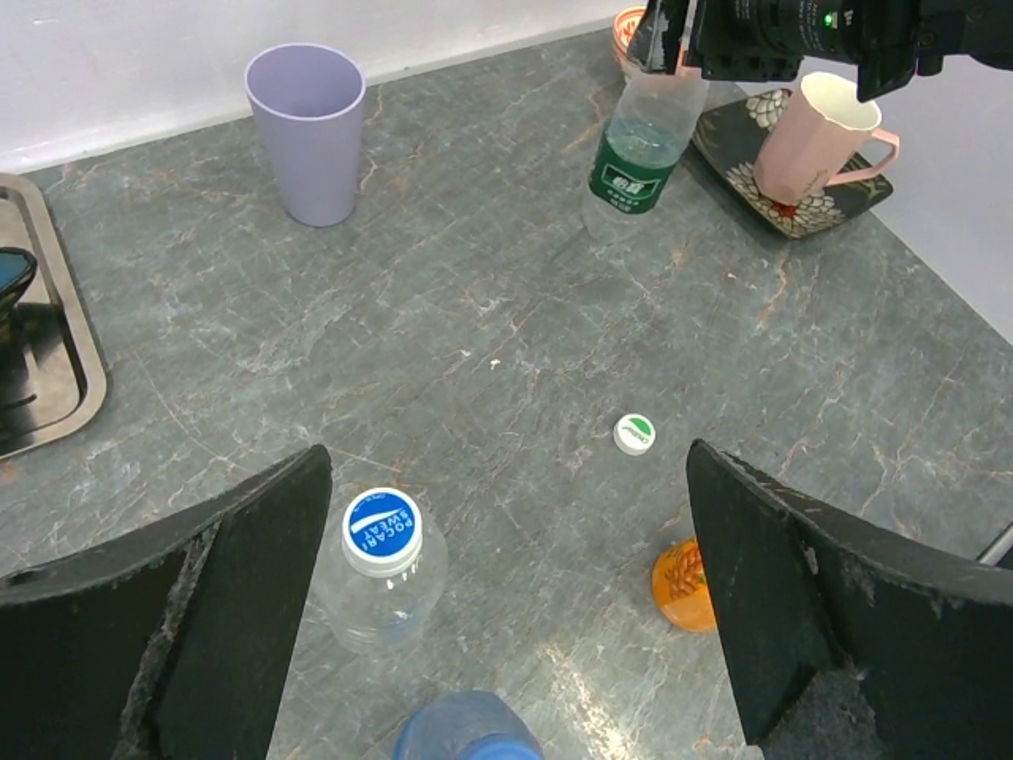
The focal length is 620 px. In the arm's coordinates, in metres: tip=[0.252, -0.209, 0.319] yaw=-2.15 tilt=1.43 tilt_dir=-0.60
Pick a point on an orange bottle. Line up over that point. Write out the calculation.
Orange bottle: pixel (681, 592)
Going straight down, the gripper lands at: (433, 648)
Offset right in the picture ~ 0.159 m
Offset up in the picture ~ 0.032 m
Picture right, in the arm's axes = (cos(yaw), sin(yaw)) = (cos(-2.15), sin(-2.15)) = (-0.547, -0.837)
Picture up, in the arm's axes = (-sin(yaw), cos(yaw)) = (0.837, -0.547)
Move = offset right * picture right + offset up * picture up = 0.159 * (-0.547, -0.837) + 0.032 * (0.837, -0.547) = (-0.060, -0.151) m
New position = tip + move = (0.252, -0.209) + (-0.060, -0.151) = (0.192, -0.360) m
Distance to move = sqrt((-0.060)**2 + (-0.151)**2) = 0.162 m
Lined up before the move (within 0.02 m)? 0.162 >= 0.02, so no
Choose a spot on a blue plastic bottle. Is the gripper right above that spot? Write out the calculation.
Blue plastic bottle: pixel (469, 724)
Going straight down, the gripper lands at: (433, 648)
Offset right in the picture ~ 0.006 m
Offset up in the picture ~ -0.051 m
Picture right, in the arm's axes = (cos(yaw), sin(yaw)) = (cos(-2.15), sin(-2.15)) = (-0.547, -0.837)
Picture up, in the arm's axes = (-sin(yaw), cos(yaw)) = (0.837, -0.547)
Move = offset right * picture right + offset up * picture up = 0.006 * (-0.547, -0.837) + (-0.051) * (0.837, -0.547) = (-0.046, 0.023) m
New position = tip + move = (0.252, -0.209) + (-0.046, 0.023) = (0.206, -0.186) m
Distance to move = sqrt((-0.046)**2 + 0.023**2) = 0.051 m
Lined up (within 0.02 m)? 0.051 >= 0.02, so no
